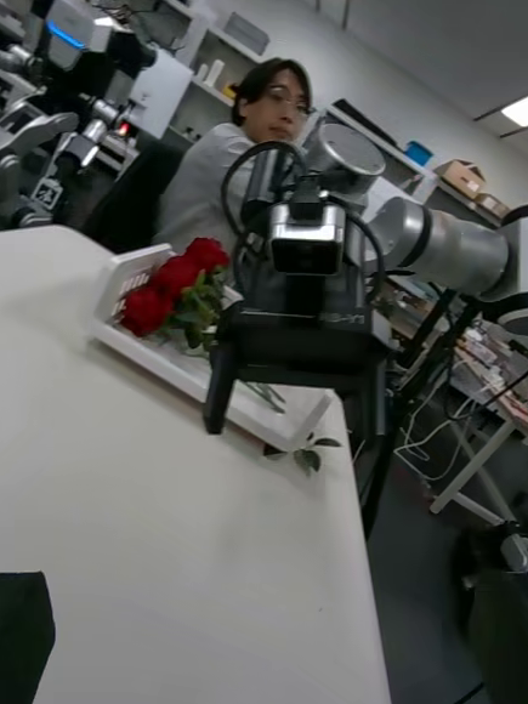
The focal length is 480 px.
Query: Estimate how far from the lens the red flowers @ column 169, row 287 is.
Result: 75.7 cm, roughly.
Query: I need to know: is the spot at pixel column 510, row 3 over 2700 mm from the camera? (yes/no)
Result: yes
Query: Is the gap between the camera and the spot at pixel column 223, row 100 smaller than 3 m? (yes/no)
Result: no
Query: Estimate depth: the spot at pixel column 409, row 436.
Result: I'd estimate 345.4 cm.
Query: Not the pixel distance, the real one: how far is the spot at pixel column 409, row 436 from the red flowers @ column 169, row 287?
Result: 304.0 cm or so.
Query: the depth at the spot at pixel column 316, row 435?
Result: I'd estimate 83.8 cm.
